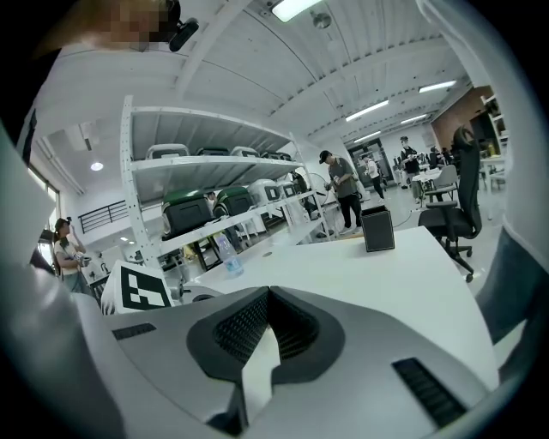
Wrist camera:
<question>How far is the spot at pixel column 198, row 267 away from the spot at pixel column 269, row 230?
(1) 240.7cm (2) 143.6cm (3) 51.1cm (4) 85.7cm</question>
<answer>(1)</answer>
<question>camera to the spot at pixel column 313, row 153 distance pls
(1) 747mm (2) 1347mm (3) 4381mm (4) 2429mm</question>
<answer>(3)</answer>
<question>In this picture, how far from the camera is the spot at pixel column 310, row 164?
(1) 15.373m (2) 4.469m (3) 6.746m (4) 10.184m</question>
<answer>(2)</answer>
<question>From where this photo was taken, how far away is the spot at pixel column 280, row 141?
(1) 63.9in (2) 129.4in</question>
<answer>(1)</answer>
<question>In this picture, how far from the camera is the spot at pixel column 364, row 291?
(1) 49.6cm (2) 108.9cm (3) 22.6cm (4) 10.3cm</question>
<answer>(3)</answer>
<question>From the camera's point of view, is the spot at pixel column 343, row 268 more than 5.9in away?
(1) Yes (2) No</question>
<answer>(1)</answer>
